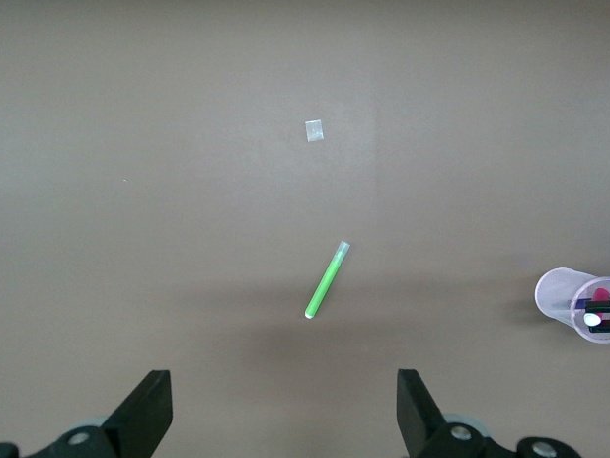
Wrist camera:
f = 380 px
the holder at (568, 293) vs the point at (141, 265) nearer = The holder at (568, 293)
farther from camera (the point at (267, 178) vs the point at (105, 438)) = The point at (267, 178)
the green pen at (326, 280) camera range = 59.2 centimeters
